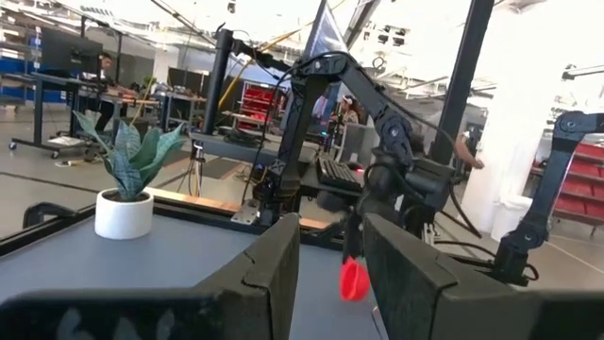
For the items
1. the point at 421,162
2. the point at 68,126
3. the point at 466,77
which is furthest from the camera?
the point at 68,126

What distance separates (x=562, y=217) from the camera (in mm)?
4295

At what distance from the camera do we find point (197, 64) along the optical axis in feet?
16.08

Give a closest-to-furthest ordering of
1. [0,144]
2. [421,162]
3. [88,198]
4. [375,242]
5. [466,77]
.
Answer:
[375,242]
[421,162]
[466,77]
[88,198]
[0,144]

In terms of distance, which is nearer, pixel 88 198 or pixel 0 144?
pixel 88 198

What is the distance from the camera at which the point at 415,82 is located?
4.55m

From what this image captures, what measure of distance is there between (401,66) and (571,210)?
123.89 inches

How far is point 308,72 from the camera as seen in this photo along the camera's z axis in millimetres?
620

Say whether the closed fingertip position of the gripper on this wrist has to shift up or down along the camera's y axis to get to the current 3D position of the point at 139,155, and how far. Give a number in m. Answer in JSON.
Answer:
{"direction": "up", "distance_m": 0.053}

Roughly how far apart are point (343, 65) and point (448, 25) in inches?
177.59

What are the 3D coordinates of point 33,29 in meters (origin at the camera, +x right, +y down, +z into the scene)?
(-3.656, -1.935, 4.088)

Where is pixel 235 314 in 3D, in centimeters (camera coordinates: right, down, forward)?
(-0.9, 1.8, 3.8)

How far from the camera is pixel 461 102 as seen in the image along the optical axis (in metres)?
0.66

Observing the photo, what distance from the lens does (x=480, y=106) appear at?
405.6 cm

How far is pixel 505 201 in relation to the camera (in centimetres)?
364.4

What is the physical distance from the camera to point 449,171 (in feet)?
1.58

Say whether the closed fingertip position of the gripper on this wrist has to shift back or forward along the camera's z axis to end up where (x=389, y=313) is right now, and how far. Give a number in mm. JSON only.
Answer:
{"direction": "back", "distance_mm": 27}

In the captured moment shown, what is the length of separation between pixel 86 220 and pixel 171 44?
5.00m

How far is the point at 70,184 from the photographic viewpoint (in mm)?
3136

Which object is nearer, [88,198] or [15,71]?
[88,198]

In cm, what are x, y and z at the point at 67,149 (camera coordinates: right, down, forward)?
(-316.2, -31.5, 403.5)

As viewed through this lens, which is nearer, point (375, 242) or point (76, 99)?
point (375, 242)

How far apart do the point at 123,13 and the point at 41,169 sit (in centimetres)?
275.8

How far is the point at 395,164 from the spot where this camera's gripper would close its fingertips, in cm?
42.8

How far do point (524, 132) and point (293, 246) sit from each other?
4285mm

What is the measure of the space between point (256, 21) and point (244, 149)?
421.9cm

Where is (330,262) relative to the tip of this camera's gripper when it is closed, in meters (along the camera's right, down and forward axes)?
(0.047, 0.175, 0.560)
